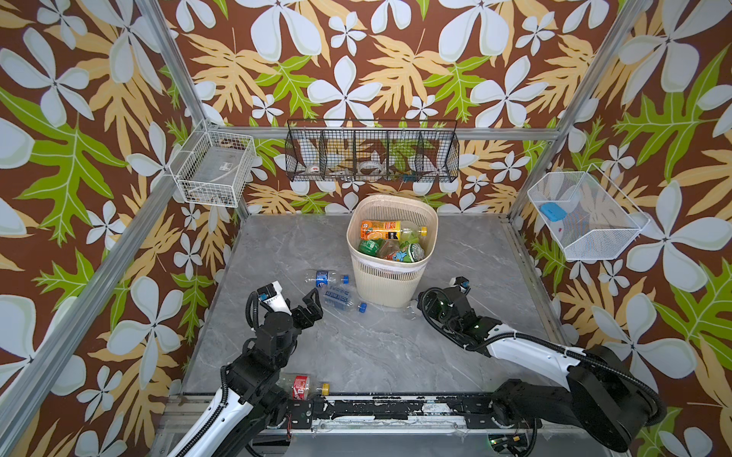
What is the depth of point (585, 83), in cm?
81.9
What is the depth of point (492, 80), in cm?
82.7
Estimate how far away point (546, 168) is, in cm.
103.7
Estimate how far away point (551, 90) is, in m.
0.852
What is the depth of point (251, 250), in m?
1.111
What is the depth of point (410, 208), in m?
0.878
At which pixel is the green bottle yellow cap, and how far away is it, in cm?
(370, 246), 89.2 cm
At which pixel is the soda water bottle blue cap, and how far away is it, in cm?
(338, 297), 92.0 cm
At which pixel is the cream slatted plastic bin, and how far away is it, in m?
(386, 289), 0.937 m
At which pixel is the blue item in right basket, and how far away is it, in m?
(555, 213), 0.875 m
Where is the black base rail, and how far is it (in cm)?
(491, 410), 74.0 cm
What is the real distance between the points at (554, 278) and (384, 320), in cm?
62.6
